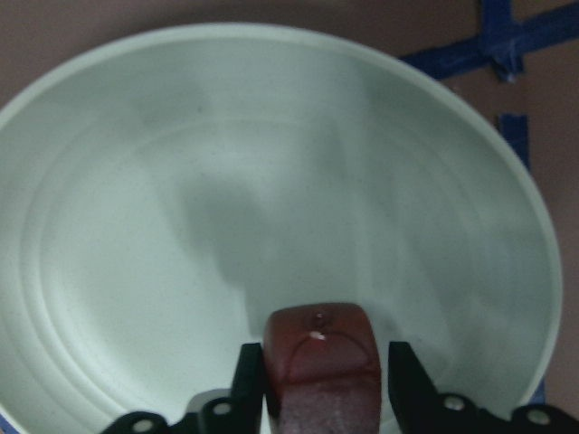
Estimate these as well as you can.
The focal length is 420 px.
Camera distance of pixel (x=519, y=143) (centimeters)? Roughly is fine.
~13 centimeters

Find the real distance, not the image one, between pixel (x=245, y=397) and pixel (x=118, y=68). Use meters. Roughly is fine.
~0.09 meters

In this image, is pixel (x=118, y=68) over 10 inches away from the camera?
no

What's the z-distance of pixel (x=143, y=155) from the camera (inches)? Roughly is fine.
~5 inches

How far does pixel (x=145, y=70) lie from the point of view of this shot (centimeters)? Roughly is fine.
~11 centimeters

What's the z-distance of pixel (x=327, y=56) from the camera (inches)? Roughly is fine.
~4 inches

